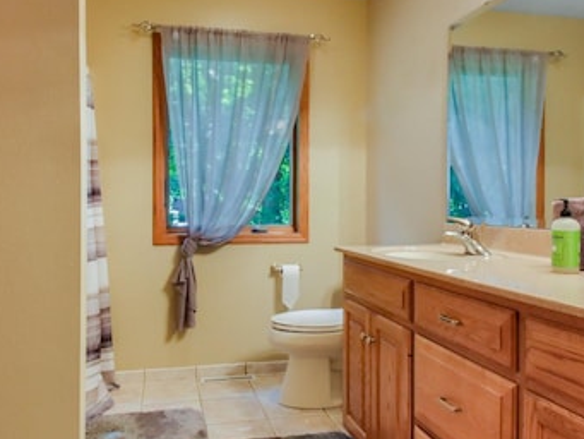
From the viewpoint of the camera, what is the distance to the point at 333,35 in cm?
303

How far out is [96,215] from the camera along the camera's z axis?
247 cm

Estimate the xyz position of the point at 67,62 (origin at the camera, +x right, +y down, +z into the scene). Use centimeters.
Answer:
(-53, -37, 111)

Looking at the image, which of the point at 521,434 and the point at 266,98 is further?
the point at 266,98

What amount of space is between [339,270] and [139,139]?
4.78 feet

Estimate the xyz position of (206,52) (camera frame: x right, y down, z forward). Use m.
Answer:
(-0.50, -0.96, 2.75)

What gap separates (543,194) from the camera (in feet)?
6.04

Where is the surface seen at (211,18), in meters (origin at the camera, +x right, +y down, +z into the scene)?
(-0.48, -1.18, 2.82)

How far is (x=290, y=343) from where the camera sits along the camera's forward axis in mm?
2410

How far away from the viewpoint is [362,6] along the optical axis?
3.08 m

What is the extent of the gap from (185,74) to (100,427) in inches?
74.2

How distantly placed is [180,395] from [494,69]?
2204mm

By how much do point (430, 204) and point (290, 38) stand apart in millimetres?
1296

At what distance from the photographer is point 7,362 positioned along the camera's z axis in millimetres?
1098

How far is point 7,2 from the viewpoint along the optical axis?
1.08 metres

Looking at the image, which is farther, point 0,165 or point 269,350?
point 269,350

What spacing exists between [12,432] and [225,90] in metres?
2.11

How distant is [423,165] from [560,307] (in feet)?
5.15

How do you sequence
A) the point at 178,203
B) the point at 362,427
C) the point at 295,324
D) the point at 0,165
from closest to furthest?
the point at 0,165 < the point at 362,427 < the point at 295,324 < the point at 178,203

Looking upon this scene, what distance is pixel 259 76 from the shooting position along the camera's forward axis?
283cm

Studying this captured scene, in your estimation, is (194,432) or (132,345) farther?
(132,345)

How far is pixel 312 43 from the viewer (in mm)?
2993

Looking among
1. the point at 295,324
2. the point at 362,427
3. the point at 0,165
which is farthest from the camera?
the point at 295,324
